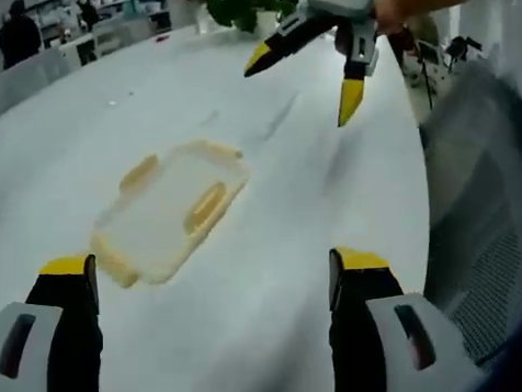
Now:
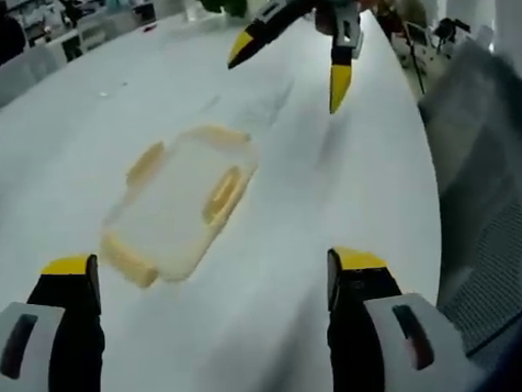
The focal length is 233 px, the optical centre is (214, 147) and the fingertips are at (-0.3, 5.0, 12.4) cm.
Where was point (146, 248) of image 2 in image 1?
[132, 252]
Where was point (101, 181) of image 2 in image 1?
[98, 186]
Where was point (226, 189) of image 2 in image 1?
[208, 203]
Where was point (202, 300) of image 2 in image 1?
[183, 303]
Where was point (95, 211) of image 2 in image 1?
[90, 213]
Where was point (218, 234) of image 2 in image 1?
[200, 244]
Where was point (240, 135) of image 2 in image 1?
[233, 152]
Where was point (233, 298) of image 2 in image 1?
[214, 303]
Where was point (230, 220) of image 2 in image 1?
[212, 232]
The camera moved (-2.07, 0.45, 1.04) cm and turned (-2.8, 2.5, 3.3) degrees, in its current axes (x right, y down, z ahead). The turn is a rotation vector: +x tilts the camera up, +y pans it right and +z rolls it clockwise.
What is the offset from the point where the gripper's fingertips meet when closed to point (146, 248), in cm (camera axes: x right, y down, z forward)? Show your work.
Same point in image 1: (132, 252)
Lens distortion: too large to triangulate
Estimated depth ≈ 19.2 cm
Right of the camera ≈ -6.2 cm
Down from the camera ≈ 9.2 cm
From the fingertips = (right, down, depth) - fingertips = (-6.2, 9.2, 19.2) - (-0.3, 5.0, 12.4) = (-5.9, 4.2, 6.8) cm
Would the fingertips close on that exact spot? no
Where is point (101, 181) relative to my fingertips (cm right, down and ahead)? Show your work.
Same point in image 1: (98, 186)
Lens distortion: too large to triangulate
Estimated depth ≈ 26.4 cm
Right of the camera ≈ -14.0 cm
Down from the camera ≈ 4.3 cm
From the fingertips = (right, down, depth) - fingertips = (-14.0, 4.3, 26.4) - (-0.3, 5.0, 12.4) = (-13.7, -0.7, 14.0) cm
Would the fingertips close on that exact spot? no
